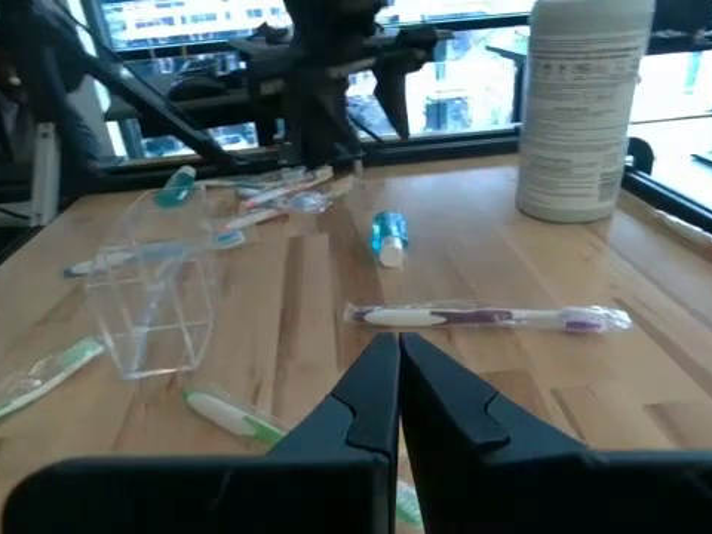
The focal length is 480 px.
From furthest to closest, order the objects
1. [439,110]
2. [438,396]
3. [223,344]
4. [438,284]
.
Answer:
[439,110] → [438,284] → [223,344] → [438,396]

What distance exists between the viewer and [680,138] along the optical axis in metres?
3.51

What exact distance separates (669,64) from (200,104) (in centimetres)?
398.9

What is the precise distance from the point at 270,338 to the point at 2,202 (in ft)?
2.02

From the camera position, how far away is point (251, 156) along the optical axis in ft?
2.46

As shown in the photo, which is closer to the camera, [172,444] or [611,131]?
[172,444]

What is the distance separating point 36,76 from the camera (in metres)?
0.63

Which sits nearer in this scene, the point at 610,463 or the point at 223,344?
the point at 610,463

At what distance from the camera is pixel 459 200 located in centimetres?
58.3

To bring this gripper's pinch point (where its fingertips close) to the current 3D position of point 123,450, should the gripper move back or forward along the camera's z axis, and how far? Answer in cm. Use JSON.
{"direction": "forward", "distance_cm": 17.4}

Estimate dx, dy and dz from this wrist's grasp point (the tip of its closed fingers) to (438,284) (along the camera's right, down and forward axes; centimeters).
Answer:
(6.1, -0.3, 31.1)

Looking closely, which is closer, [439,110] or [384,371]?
[384,371]

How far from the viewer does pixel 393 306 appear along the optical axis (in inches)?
15.53

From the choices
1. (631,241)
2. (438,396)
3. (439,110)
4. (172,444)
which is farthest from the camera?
(439,110)

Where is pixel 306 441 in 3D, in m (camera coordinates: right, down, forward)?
(-0.006, 0.022, 0.060)

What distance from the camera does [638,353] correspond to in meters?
0.32

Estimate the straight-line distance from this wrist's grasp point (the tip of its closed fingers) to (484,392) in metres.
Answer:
0.04

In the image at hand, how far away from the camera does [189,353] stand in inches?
14.08

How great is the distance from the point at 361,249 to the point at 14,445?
31.8 centimetres

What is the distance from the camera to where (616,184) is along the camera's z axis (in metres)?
0.50

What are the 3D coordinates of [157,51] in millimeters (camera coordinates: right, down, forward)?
(-1402, -1529, 3374)

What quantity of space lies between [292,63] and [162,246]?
0.24 metres

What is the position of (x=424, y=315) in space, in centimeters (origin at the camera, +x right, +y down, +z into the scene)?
(5.3, 3.7, 36.5)

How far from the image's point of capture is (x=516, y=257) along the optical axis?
45.2cm

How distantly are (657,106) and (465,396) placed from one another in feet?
15.02

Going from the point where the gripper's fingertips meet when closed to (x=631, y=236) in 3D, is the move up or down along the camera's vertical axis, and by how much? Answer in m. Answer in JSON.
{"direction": "up", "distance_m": 0.048}
